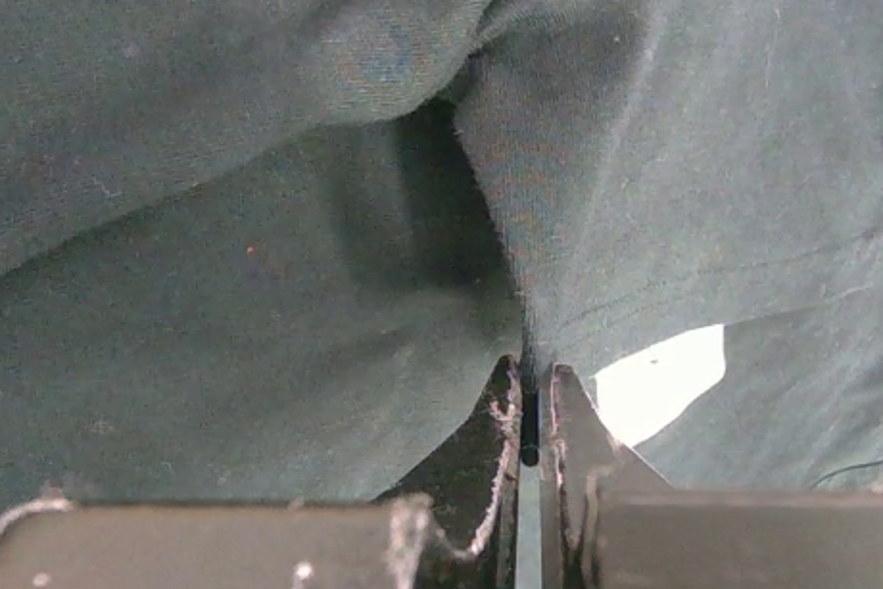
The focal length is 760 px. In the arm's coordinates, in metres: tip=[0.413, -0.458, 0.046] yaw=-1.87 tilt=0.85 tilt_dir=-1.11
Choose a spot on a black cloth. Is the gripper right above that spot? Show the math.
Black cloth: at (327, 102)
Going straight down, the gripper lands at: (471, 335)
Gap right in the image ≈ -0.032 m
Gap up in the image ≈ 0.053 m
Image right, in the arm's axes = (cos(yaw), sin(yaw)) = (cos(-1.87), sin(-1.87)) = (-0.295, -0.956)
Image up, in the arm's axes = (-sin(yaw), cos(yaw)) = (0.956, -0.295)
Move = gap right × image right + gap up × image up = -0.032 × (-0.295, -0.956) + 0.053 × (0.956, -0.295) = (0.060, 0.015) m
New position = tip + move = (0.413, -0.458) + (0.060, 0.015) = (0.473, -0.443) m
Length of the move = √(0.060² + 0.015²) = 0.062 m
Lined up (within 0.02 m)? 0.062 ≥ 0.02, so no
